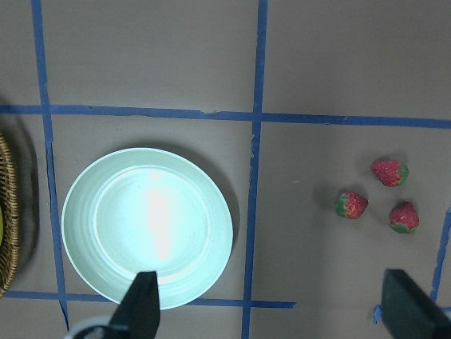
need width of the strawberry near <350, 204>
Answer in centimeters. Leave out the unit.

3.2

